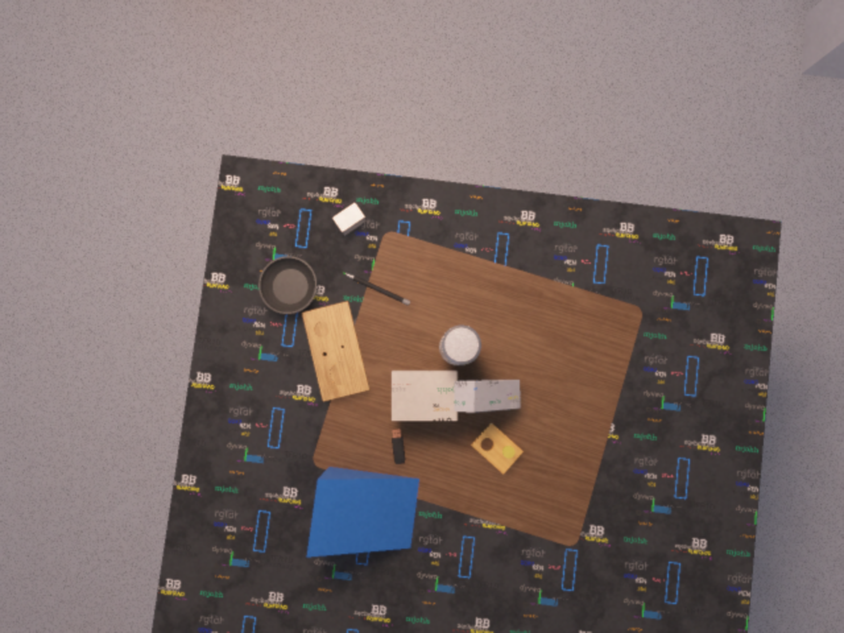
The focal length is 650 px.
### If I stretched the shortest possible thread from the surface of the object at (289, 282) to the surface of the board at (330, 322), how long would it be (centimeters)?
0.8 cm

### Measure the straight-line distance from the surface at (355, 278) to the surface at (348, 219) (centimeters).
9.1 cm

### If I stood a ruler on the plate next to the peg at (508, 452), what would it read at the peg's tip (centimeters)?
0.6 cm

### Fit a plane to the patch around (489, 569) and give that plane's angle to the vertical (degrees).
90°

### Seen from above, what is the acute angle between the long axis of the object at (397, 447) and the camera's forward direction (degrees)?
6°

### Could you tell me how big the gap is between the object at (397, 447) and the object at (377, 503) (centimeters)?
1.7 cm

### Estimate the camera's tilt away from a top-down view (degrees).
4°

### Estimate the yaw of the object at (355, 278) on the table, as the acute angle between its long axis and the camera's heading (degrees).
64°

